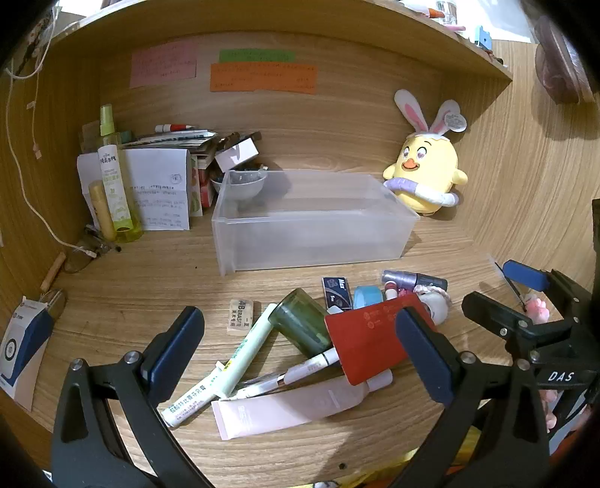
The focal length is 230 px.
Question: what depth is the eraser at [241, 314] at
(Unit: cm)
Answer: ~22.6 centimeters

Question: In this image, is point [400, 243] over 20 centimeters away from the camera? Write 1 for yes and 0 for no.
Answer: 1

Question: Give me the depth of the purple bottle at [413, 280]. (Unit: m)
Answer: ~0.256 meters

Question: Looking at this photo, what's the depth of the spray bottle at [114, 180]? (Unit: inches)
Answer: ~9.6 inches

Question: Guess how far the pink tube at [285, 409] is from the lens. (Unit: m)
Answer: ~0.139 meters

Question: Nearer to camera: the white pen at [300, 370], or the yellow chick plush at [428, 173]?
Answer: the white pen

